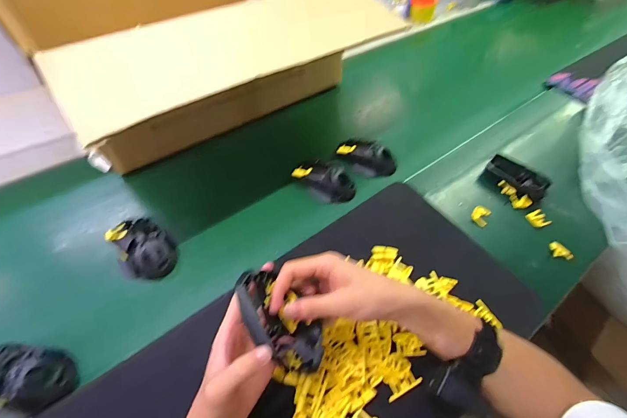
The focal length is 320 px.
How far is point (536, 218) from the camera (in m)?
0.542
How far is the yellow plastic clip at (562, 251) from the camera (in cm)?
50.8
